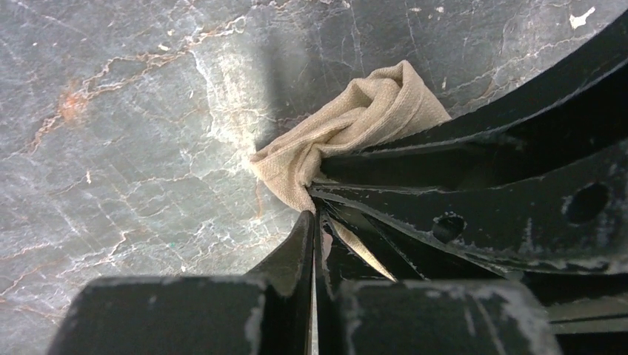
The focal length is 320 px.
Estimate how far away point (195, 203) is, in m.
0.171
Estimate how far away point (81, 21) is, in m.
0.129
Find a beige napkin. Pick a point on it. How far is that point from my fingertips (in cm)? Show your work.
Where the fingertips would meet: pixel (315, 218), depth ≈ 14.9 cm
Beige napkin: pixel (386, 106), depth ≈ 13.4 cm
Forward = object depth − fingertip depth = 13.4 − 14.9 = -1.5 cm
Right of the fingertips ≈ 3.0 cm
Down from the fingertips ≈ -4.9 cm
Distance = √(forward² + right² + down²) = √((-1.5)² + 3.0² + (-4.9)²) = 5.9 cm
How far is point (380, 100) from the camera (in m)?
0.134
